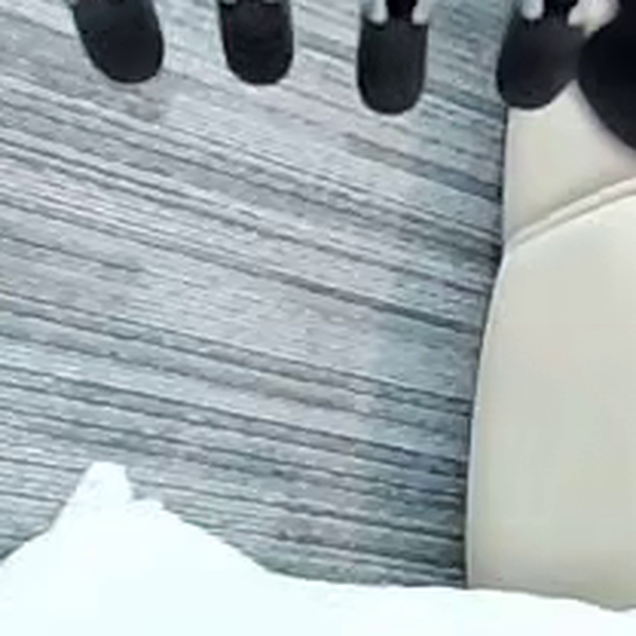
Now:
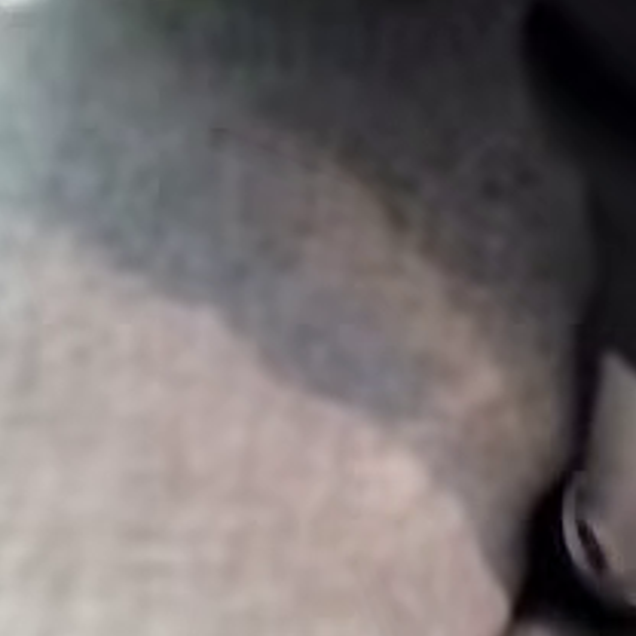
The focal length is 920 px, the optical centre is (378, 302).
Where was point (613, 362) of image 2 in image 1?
on the gripper
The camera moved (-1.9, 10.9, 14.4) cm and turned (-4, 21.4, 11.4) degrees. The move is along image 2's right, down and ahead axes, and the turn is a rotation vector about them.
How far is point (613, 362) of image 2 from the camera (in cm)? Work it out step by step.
Same point in image 1: it moves with the camera, so can't triangulate
Depth ≈ 7.0 cm
